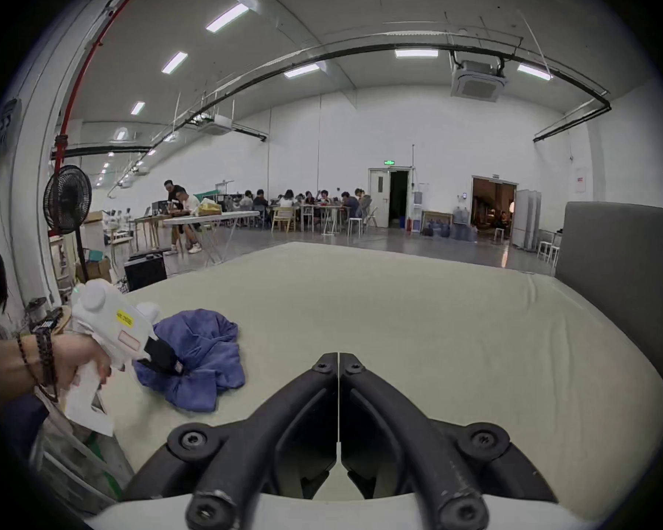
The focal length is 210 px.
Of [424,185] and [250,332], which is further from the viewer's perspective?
[424,185]

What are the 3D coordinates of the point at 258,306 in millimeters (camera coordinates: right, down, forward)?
(-222, 127, 607)

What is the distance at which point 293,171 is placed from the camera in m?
7.76

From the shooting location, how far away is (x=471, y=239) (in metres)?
5.20

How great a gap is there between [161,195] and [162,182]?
90.9 centimetres

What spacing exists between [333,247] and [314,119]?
25.206ft

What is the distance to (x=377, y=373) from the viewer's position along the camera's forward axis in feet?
1.18

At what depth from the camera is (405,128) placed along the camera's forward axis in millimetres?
5732

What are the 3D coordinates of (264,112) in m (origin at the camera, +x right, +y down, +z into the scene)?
(-3.055, -6.821, 7.494)

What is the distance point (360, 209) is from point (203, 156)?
9466 mm

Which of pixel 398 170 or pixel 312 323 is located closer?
pixel 312 323

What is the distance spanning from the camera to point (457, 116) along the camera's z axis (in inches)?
192.19

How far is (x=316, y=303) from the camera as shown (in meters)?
0.64

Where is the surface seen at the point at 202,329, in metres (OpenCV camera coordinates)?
(-0.302, 0.151, 0.417)

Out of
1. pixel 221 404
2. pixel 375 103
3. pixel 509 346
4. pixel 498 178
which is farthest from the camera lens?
pixel 375 103

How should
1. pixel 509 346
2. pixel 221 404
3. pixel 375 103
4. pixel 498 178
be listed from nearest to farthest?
pixel 221 404 < pixel 509 346 < pixel 498 178 < pixel 375 103

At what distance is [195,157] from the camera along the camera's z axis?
360.53 inches

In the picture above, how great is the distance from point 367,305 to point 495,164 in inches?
293.21

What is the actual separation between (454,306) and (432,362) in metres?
0.31

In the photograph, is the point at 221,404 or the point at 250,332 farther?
the point at 250,332

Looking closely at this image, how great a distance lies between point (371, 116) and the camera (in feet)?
19.72

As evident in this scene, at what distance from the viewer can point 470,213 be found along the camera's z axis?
5640 mm

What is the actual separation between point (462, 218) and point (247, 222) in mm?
6996
